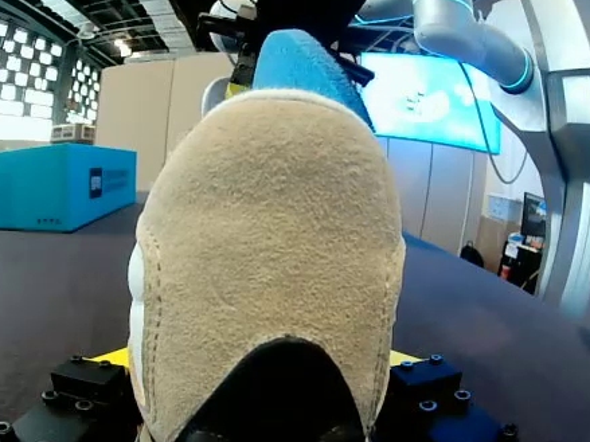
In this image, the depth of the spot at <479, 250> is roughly 2.521 m.
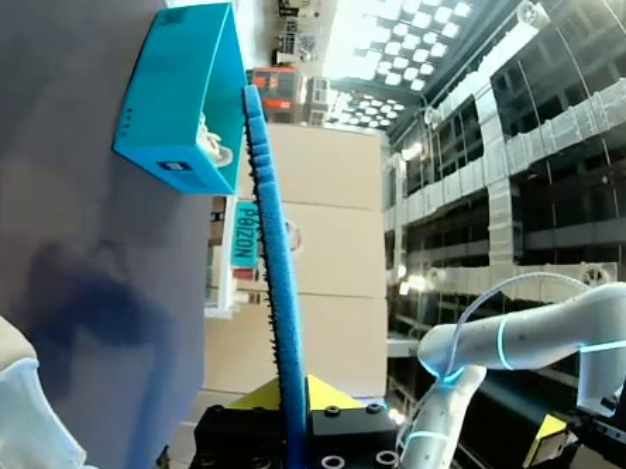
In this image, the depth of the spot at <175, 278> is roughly 0.694 m.
